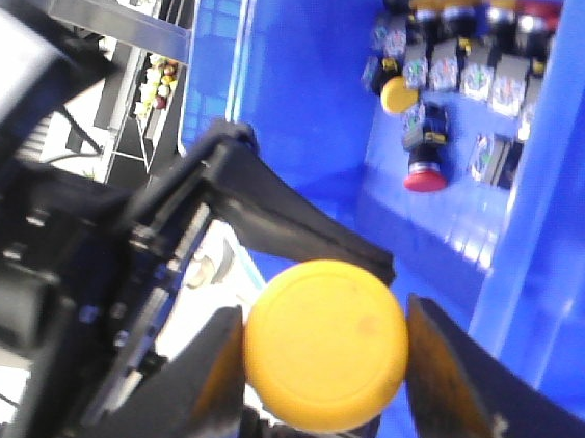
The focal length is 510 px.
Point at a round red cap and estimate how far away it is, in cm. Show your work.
Location: (428, 181)
Edge pixels: (404, 181), (446, 181)
Span in the image = 446 - 404 = 42 px
Actual span ≈ 3.6 cm
Distance = focal length * actual span / span in the image = 510 * 3.6 / 42 = 43.7 cm
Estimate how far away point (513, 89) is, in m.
0.341
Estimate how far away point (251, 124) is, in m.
0.541
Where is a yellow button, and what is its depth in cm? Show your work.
Location: (326, 352)
Edge pixels: (326, 261), (326, 432)
Span in the image = 432 - 261 = 171 px
Actual span ≈ 3.3 cm
Distance = focal length * actual span / span in the image = 510 * 3.3 / 171 = 9.8 cm
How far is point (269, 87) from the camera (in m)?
0.538
